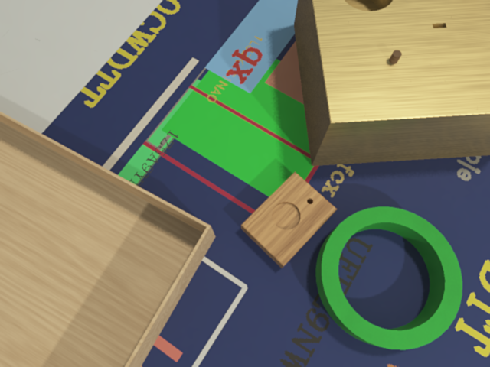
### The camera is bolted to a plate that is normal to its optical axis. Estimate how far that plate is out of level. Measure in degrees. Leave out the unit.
19

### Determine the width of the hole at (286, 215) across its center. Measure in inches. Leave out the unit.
1

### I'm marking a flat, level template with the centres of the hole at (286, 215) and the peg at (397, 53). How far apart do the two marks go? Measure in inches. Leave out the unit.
5

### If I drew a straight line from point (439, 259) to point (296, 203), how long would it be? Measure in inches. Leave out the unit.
4

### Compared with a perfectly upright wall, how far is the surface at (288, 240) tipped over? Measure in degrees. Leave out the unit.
90

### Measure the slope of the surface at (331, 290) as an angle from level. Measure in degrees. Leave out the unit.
0

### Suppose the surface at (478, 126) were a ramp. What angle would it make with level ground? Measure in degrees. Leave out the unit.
90

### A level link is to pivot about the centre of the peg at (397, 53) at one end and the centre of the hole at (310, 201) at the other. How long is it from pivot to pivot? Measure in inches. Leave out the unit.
4

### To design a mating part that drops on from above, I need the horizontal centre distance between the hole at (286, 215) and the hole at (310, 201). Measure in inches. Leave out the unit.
1

